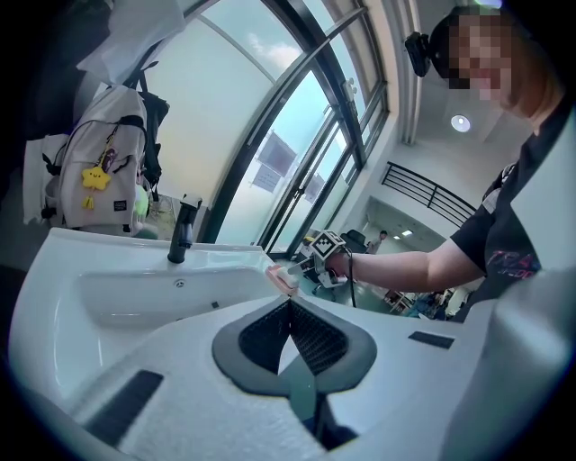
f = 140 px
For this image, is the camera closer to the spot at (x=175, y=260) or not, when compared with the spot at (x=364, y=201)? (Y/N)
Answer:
Y
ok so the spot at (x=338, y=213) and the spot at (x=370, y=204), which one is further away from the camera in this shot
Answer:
the spot at (x=370, y=204)
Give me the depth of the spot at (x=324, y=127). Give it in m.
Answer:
1.43 m
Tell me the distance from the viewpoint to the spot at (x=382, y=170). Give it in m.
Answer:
3.25 m
